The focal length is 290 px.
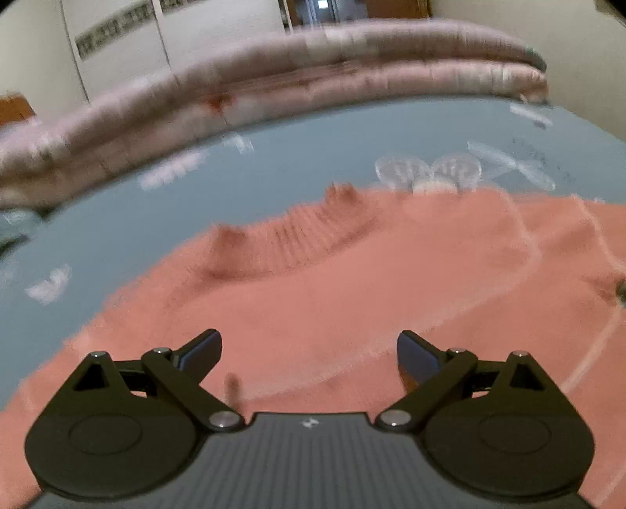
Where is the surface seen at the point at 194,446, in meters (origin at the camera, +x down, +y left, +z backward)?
(0.038, 0.024, -0.049)

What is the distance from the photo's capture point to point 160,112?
0.495 metres

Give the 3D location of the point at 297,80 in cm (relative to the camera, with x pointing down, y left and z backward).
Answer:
(-37.1, 2.7, -50.8)

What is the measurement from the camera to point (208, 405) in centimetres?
6.5

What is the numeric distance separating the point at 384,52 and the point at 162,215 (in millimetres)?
542

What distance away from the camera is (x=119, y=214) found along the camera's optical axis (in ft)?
1.316

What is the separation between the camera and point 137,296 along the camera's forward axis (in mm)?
229

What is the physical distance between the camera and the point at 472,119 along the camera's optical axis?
16.78 inches

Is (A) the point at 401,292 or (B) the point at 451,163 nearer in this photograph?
(A) the point at 401,292

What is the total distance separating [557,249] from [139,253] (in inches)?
16.93

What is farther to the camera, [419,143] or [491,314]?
[419,143]

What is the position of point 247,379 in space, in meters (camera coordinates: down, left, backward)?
(0.067, 0.037, -0.159)

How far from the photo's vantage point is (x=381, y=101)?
54.1 centimetres

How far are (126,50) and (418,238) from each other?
224.1 cm

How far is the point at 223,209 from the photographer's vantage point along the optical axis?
1.089 feet

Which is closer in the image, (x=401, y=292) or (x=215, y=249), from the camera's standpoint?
(x=401, y=292)

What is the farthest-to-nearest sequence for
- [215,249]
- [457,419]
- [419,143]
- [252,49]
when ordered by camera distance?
[252,49] → [419,143] → [215,249] → [457,419]

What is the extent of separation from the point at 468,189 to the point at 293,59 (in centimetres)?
44.0

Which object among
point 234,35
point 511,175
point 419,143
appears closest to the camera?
point 511,175

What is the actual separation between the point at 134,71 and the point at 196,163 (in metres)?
1.798

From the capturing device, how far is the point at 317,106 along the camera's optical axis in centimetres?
53.5

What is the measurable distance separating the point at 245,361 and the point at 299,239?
10.6 centimetres

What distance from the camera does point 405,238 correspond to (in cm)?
22.4
